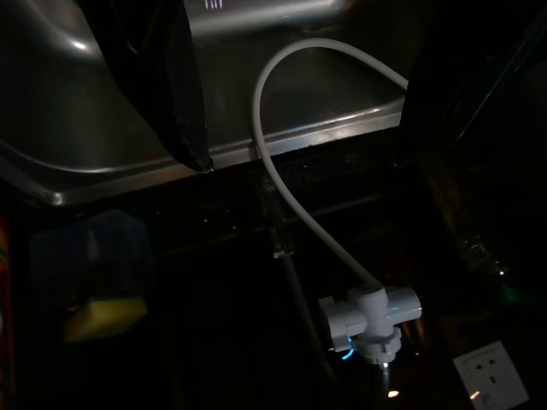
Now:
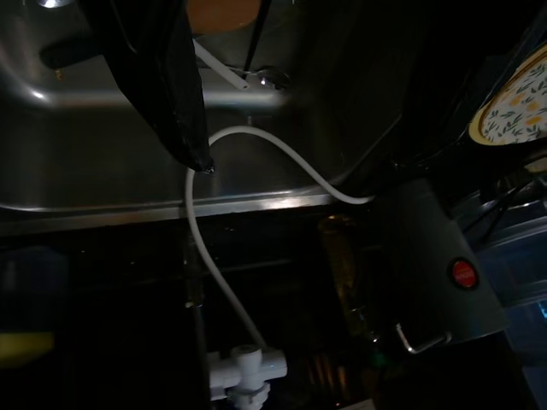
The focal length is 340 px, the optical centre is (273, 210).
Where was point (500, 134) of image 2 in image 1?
out of view
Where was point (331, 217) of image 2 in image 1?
hidden
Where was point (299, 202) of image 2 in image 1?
[385, 122]
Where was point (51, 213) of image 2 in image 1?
[120, 173]
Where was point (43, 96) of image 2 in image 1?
[85, 47]
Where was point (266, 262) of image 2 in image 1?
[352, 201]
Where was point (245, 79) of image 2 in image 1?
out of view
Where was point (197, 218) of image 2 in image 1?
[272, 157]
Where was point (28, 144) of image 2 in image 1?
[81, 102]
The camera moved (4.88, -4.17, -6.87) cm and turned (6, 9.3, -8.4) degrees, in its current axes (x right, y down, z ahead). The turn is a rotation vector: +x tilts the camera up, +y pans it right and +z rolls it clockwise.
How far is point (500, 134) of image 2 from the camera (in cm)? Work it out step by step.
Match in image 1: out of view, so can't triangulate
Depth by eye ≈ 40.0 cm
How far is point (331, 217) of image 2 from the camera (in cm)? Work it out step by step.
Match in image 1: hidden, so can't triangulate
Depth by eye ≈ 63.3 cm
